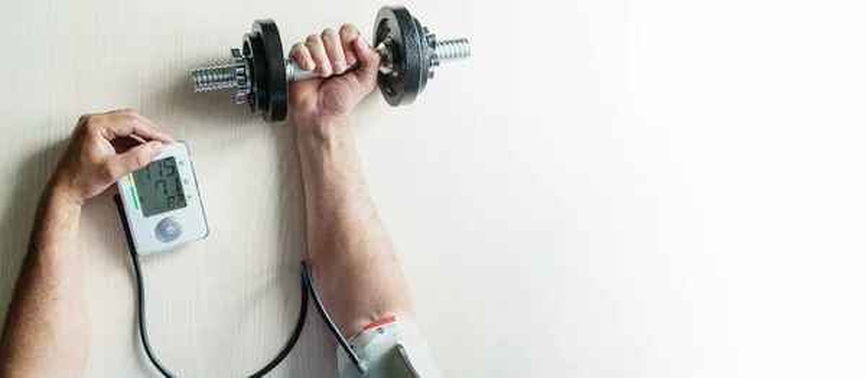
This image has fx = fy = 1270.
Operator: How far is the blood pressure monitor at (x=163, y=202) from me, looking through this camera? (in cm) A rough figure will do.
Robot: 149 centimeters, roughly.
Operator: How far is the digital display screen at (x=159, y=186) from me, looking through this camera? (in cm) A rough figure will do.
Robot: 148 centimeters, roughly.
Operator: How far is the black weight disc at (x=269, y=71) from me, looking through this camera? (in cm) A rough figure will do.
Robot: 144 centimeters, roughly.
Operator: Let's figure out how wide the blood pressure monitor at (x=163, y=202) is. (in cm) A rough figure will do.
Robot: Best guess: 10 centimeters.
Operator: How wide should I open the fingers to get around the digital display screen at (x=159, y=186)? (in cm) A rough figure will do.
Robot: Approximately 5 centimeters.
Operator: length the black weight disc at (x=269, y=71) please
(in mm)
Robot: I'd put the black weight disc at (x=269, y=71) at 116 millimeters.
